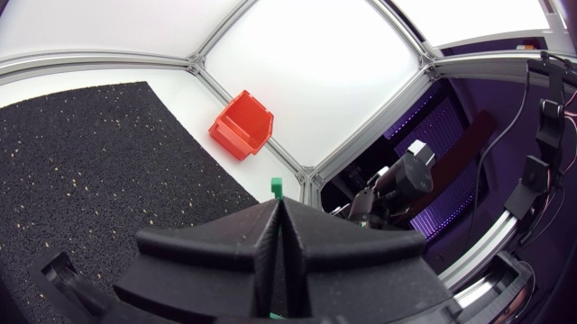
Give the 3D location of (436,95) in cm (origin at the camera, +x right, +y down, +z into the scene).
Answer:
(206.6, -67.3, 205.6)

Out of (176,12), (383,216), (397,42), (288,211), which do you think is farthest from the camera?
(397,42)

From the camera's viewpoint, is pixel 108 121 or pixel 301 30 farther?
pixel 301 30

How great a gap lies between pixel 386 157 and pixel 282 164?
158.5cm

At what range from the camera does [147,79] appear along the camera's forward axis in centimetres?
48.6

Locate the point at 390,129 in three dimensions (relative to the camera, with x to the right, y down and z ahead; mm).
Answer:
(1376, -220, 2275)

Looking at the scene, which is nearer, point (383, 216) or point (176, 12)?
point (383, 216)

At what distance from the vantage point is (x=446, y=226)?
2431 mm

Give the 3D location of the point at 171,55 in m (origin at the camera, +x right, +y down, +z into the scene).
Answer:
(-0.407, -0.344, 0.636)

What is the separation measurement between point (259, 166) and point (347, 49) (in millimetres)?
553

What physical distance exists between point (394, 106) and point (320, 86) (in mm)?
311

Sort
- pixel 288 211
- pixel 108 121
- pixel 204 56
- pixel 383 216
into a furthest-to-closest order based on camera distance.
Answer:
pixel 204 56 → pixel 108 121 → pixel 383 216 → pixel 288 211

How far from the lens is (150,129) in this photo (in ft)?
1.195

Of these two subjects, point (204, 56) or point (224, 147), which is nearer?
point (224, 147)

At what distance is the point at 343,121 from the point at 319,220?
2.547ft

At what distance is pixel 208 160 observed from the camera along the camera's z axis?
0.458 m

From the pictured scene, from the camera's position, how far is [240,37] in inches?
29.38

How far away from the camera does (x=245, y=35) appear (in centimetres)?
74.2

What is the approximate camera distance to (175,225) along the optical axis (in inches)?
10.67

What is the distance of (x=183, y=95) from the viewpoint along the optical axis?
0.596 m

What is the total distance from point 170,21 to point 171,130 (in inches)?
14.80

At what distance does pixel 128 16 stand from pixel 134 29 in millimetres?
58

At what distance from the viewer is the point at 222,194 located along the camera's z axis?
0.412m
